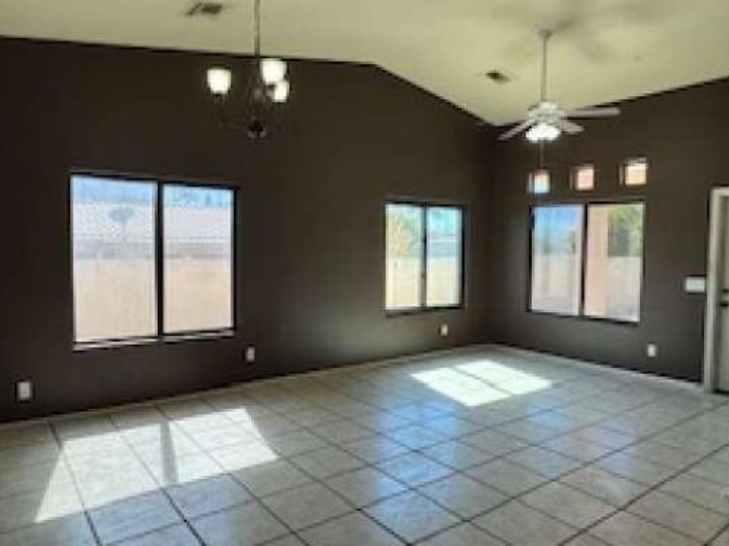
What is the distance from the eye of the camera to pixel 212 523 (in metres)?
2.93

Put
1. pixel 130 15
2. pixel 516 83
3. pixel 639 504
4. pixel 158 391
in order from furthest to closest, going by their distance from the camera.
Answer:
pixel 516 83
pixel 158 391
pixel 130 15
pixel 639 504

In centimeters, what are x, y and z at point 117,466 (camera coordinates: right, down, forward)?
(-166, 130, 362)

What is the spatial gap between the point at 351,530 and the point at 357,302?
3698 millimetres

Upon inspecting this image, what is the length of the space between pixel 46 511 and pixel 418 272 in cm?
505

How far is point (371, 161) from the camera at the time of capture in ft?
21.3

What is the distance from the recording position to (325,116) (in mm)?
6052

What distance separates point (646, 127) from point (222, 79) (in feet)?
15.7

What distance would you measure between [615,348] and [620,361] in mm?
154

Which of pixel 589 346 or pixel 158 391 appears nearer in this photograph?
pixel 158 391

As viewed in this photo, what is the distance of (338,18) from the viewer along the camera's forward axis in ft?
15.6

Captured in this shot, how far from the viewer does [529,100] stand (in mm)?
6610

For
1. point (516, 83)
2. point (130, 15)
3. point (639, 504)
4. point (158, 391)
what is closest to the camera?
point (639, 504)

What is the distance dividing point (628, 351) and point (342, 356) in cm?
325

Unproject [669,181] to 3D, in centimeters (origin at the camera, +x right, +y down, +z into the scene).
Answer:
(323, -97, 595)

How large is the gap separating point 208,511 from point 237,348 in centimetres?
257

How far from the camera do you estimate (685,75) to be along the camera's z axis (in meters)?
5.56

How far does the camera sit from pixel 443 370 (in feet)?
21.4

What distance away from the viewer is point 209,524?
2.92 m

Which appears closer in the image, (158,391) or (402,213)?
(158,391)

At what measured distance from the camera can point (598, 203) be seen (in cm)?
665

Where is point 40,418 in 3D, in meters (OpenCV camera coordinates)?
(-2.67, 1.20, 4.41)
